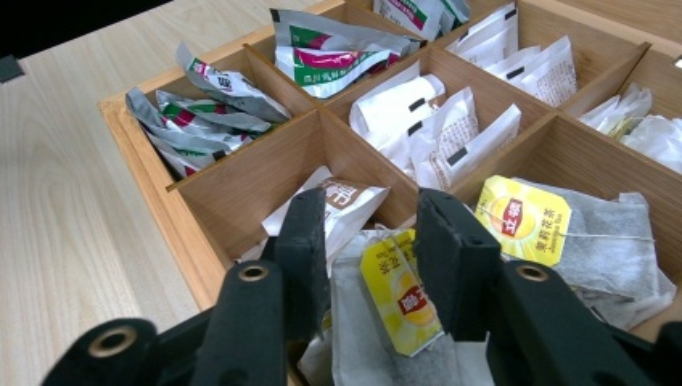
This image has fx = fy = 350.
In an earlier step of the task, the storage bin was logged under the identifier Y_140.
### Report the depth value at the surface at (169, 66). [centimeters] Leave out the unit.
32.0

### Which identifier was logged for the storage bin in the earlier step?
Y_140

### what is distance of the tea bag near (394, 299) to the camera
[centimeters] Leave out the unit.
9.9

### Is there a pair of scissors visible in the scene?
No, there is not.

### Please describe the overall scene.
A wooden organiser with several compartments rests on a light wood-grain surface. Its compartments hold small packets and sachets, including silver, white and yellow-labelled ones. The two dark fingers of a gripper extend into view from the lower edge.

### For the surface at (208, 127) and the surface at (298, 250), how much farther from the camera is the first? [centimeters] Leave out the unit.
9.9

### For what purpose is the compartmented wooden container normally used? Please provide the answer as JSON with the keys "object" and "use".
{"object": "compartmented wooden container", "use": "storing and sorting small items"}

